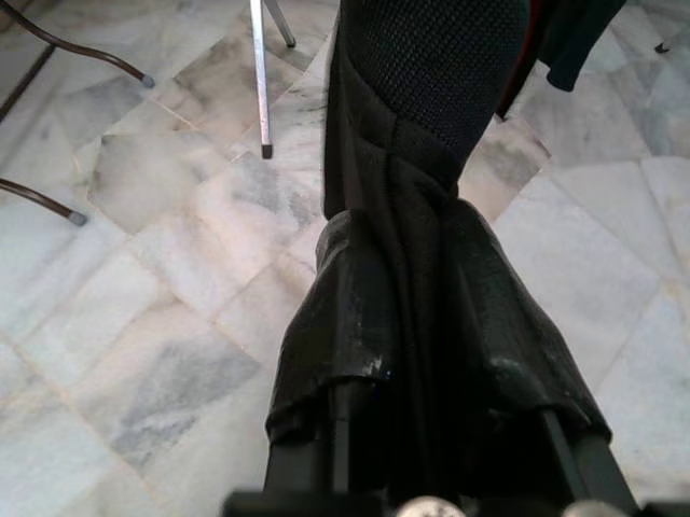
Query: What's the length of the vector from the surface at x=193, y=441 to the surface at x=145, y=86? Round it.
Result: approx. 96 centimetres
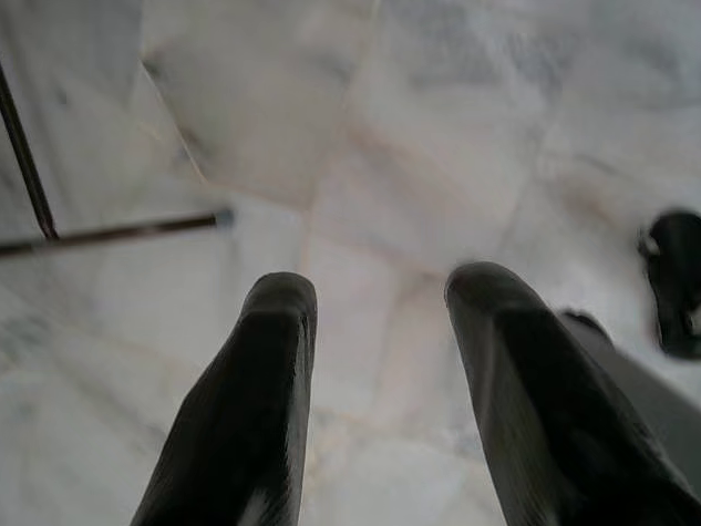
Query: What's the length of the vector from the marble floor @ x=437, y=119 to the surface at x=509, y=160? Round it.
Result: approx. 11 centimetres
